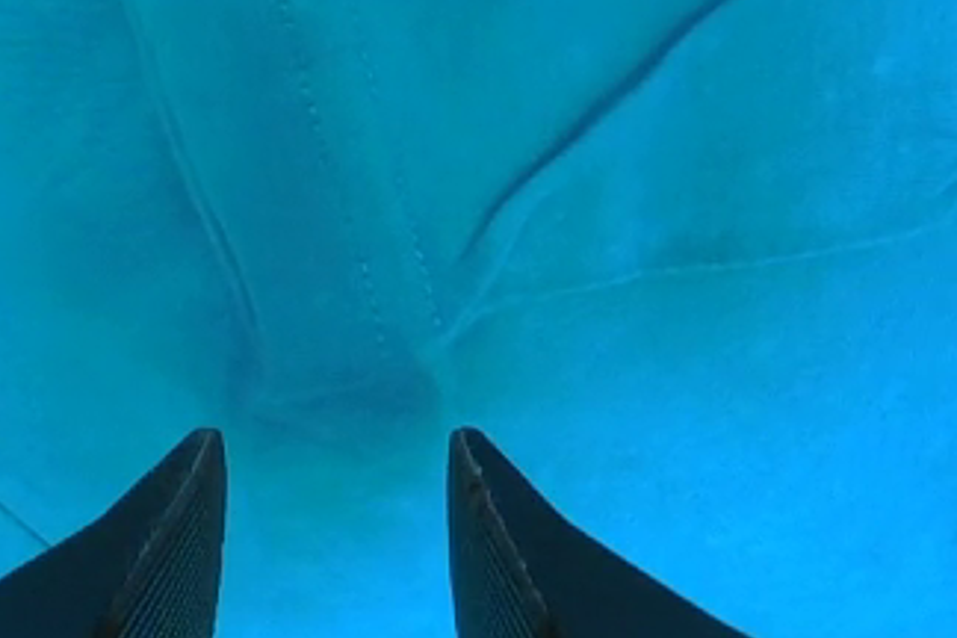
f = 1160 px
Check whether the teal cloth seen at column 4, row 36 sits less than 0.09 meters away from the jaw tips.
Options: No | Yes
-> Yes
